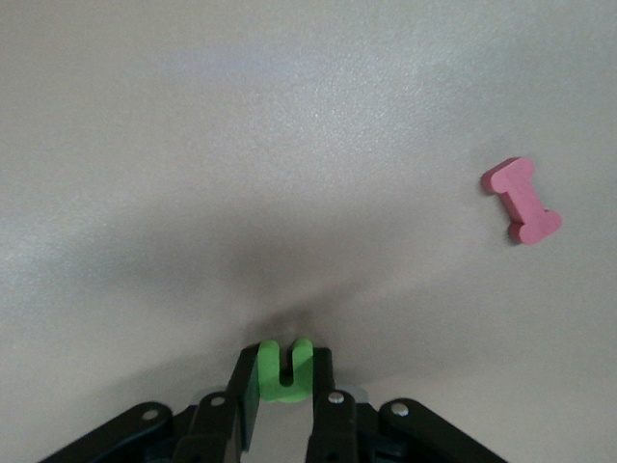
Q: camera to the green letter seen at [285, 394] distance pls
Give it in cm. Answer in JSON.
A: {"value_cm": 14.7}
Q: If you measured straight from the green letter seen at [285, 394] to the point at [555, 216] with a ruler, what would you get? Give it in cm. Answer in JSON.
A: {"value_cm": 12.5}
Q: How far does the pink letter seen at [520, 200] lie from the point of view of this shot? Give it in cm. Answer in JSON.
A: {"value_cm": 13.9}
